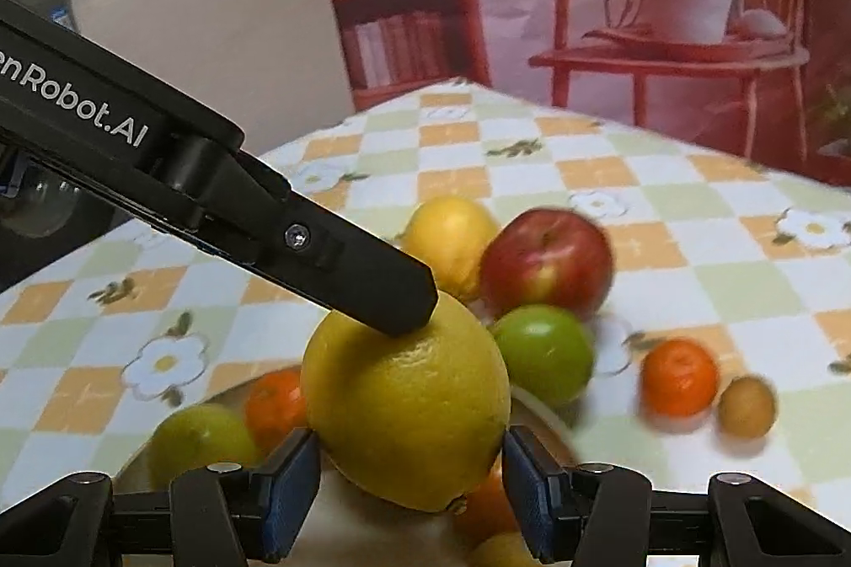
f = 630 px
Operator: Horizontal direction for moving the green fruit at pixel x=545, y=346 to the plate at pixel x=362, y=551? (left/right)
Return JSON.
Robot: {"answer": "left"}
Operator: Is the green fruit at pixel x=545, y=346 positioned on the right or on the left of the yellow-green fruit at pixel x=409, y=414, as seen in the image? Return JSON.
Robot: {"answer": "right"}
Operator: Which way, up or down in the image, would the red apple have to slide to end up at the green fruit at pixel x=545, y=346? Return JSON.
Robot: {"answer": "down"}
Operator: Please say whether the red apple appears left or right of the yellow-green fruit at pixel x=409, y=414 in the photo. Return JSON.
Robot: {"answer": "right"}
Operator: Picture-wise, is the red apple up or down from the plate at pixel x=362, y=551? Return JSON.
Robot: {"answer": "up"}
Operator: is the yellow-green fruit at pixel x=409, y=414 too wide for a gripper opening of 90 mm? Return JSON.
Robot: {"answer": false}
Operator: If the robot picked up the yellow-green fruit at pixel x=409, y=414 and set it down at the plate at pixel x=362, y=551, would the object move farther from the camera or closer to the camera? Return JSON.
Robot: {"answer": "farther"}
